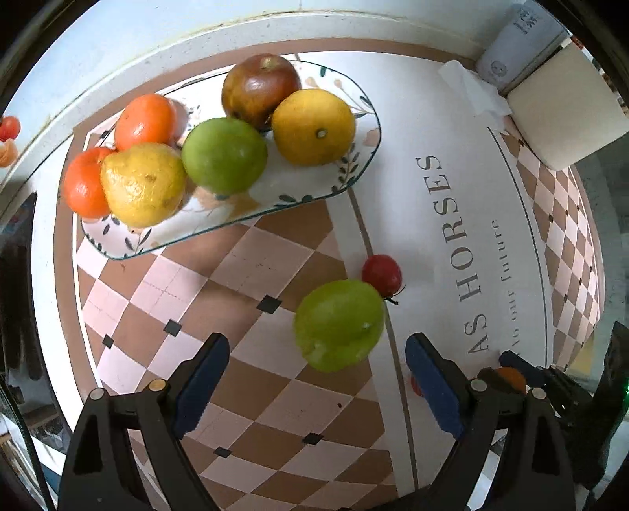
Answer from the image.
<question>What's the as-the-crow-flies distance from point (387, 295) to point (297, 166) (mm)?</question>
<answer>Approximately 115 millimeters</answer>
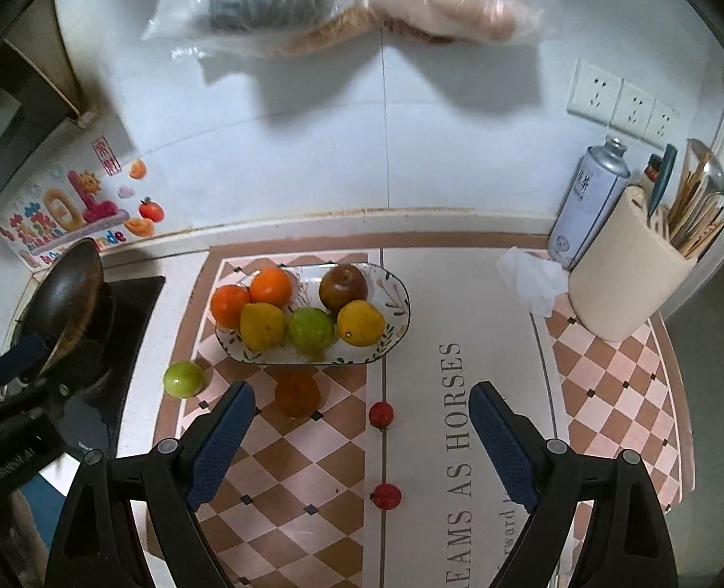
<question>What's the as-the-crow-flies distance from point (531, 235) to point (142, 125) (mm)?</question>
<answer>Approximately 673 millimeters</answer>
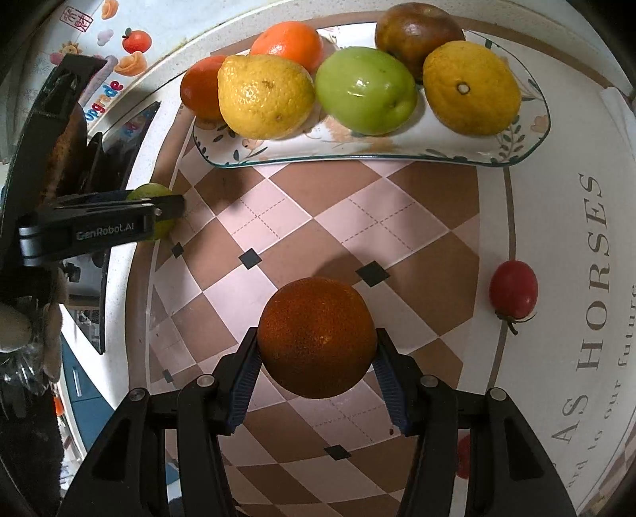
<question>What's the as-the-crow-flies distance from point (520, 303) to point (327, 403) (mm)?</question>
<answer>Approximately 119 millimeters</answer>
